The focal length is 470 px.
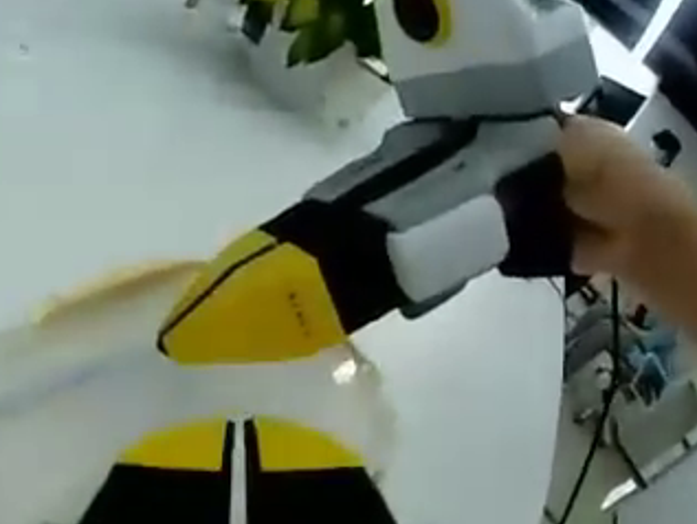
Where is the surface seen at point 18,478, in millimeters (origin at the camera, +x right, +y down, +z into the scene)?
(-118, 90, 131)

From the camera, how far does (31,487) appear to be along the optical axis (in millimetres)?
133

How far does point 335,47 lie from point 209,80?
0.533 ft

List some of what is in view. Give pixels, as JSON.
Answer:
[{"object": "clear plastic food container", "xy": [40, 395]}]

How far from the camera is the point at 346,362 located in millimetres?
318

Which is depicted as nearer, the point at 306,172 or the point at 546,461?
the point at 546,461

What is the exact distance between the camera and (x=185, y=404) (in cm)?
21.2

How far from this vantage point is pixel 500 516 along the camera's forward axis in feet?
1.001

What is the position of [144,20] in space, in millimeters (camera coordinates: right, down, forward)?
(-277, -339, 541)

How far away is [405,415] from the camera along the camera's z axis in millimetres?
320

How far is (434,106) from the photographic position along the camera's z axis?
17.0cm

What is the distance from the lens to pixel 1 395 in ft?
0.480

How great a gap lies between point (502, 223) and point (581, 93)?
0.066 meters

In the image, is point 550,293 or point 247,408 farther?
point 550,293

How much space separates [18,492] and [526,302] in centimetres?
69.4

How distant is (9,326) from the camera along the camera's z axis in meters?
0.168

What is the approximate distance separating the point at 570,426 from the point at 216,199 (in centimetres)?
317.2

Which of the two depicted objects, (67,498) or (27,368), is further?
(27,368)
